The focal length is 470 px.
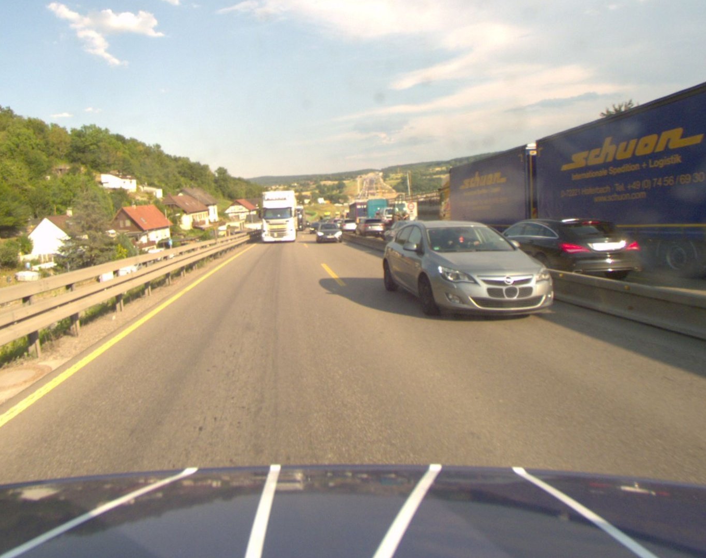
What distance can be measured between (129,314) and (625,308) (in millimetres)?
8247

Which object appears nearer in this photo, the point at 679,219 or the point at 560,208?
the point at 679,219

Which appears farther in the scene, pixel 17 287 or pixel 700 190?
pixel 17 287

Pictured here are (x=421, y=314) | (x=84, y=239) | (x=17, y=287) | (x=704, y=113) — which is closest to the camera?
(x=421, y=314)

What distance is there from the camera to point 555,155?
51.3 feet

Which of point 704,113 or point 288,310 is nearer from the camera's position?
point 288,310

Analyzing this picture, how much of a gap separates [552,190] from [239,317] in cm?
1177

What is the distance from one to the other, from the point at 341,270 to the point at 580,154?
7714mm

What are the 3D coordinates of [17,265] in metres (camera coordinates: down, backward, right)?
(-1.51, -55.66, -44.26)

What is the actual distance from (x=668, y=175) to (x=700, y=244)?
166 cm

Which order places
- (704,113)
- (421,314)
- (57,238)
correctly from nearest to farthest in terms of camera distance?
(421,314) → (704,113) → (57,238)

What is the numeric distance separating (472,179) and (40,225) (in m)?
65.0

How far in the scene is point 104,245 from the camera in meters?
54.6

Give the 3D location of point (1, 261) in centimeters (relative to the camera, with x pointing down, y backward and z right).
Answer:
(-190, -5139, -4314)

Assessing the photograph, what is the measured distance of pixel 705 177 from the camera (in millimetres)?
10657

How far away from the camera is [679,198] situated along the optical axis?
448 inches

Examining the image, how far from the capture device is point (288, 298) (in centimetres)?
1008

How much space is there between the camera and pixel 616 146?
13035 millimetres

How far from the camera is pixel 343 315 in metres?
8.37

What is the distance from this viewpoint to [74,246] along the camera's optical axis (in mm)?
55040

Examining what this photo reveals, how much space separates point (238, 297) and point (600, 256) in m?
7.35

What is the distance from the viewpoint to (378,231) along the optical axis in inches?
1385

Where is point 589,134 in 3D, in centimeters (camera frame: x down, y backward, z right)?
(-404, -1403, 631)
